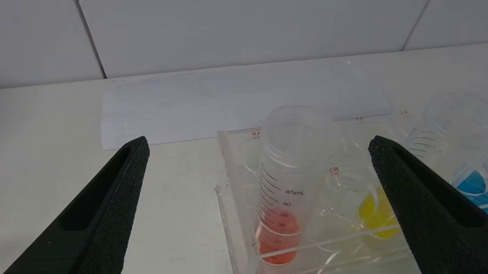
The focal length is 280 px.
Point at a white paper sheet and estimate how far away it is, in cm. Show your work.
Pixel: (177, 107)
Endpoints: (101, 117), (371, 81)
Size in pixels = √((371 − 101)² + (117 − 81)²) = 272 px
Actual size ≈ 31.1 cm
Distance = focal length × actual size ÷ size in pixels = 280 × 31.1 ÷ 272 = 32.0 cm
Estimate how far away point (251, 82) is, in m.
0.33
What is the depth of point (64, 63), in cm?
30.4
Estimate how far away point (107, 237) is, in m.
0.08
